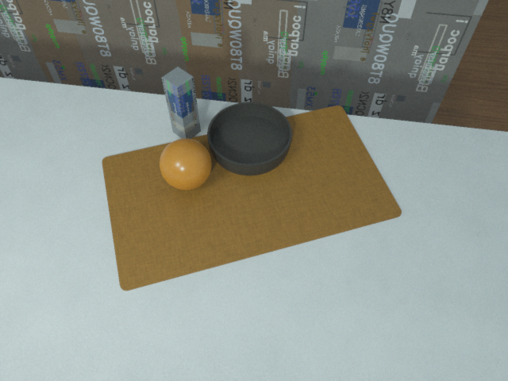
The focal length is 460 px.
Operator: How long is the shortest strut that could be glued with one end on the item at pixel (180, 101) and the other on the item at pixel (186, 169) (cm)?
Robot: 3.2
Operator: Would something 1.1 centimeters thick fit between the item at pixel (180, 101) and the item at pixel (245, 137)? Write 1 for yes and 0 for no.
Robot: 1
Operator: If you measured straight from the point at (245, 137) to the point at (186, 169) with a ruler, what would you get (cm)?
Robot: 13.1
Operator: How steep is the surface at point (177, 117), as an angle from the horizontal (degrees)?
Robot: 90
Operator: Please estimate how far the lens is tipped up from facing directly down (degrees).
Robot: 35
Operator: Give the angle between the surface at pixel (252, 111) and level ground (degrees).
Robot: 83
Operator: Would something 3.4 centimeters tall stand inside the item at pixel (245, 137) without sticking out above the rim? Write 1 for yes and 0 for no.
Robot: 0
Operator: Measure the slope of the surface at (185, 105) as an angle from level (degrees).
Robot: 90
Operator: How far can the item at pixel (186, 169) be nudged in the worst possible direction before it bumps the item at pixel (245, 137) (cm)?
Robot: 1.2
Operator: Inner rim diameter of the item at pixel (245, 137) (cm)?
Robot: 11.1
